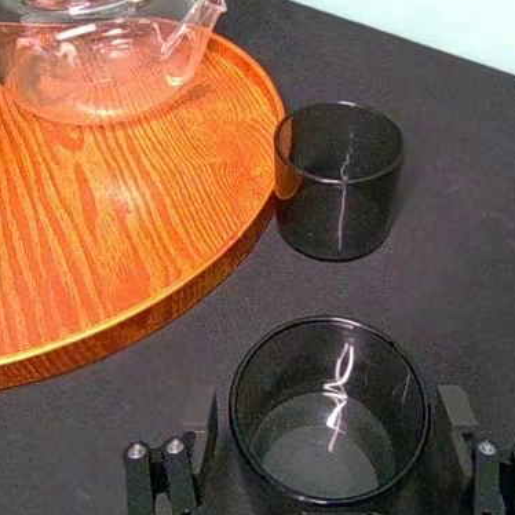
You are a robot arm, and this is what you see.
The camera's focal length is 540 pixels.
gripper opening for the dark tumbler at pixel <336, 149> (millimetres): 61
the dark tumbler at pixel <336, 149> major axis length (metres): 0.086
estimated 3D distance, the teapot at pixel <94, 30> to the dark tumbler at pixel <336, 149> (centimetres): 16.1
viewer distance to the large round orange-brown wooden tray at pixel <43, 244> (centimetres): 29.3
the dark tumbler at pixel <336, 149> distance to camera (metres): 0.313
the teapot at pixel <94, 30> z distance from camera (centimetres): 32.0
